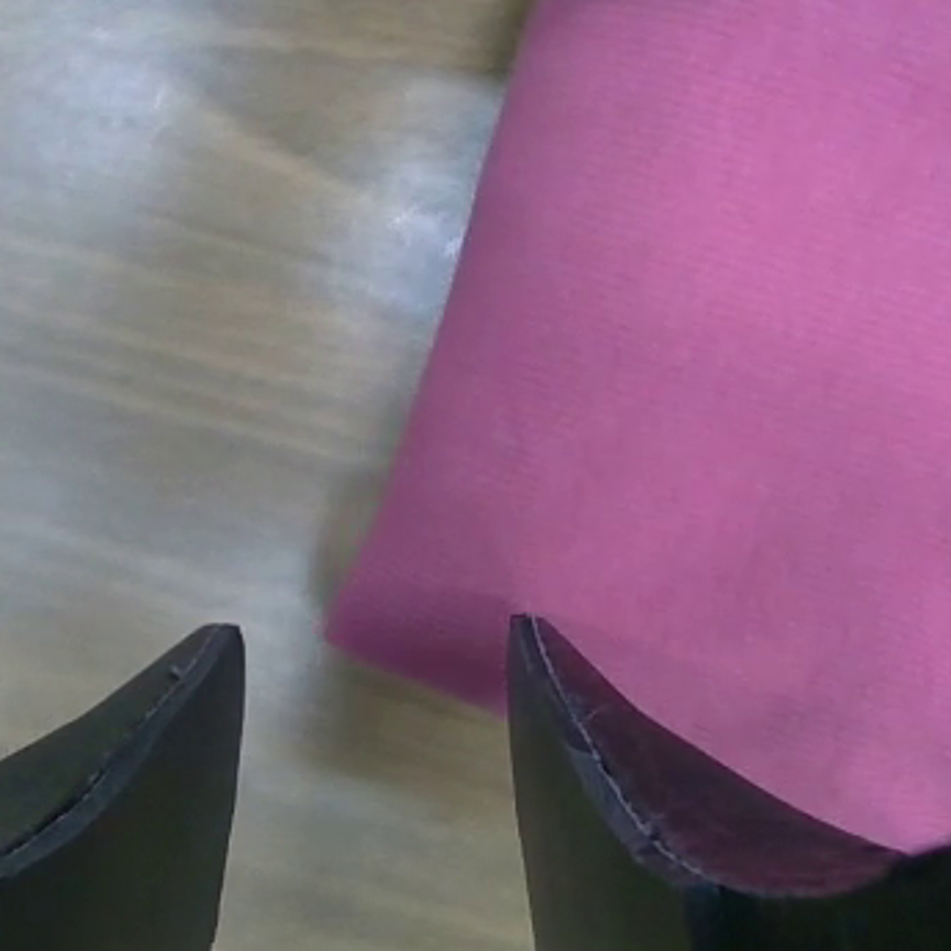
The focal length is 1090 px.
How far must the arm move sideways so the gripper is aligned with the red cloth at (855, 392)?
Right 7.2 centimeters
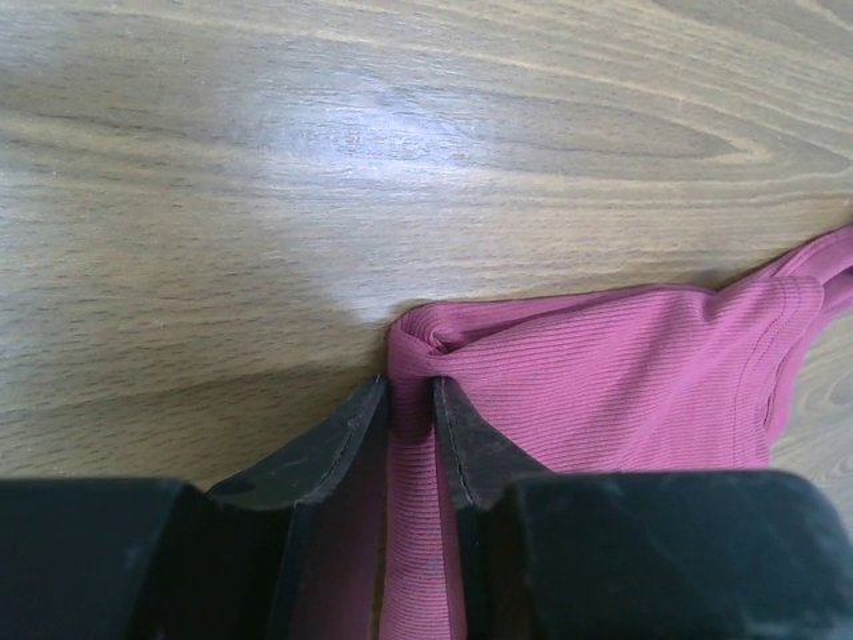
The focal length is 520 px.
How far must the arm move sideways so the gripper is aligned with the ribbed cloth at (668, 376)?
Right 9.6 centimeters
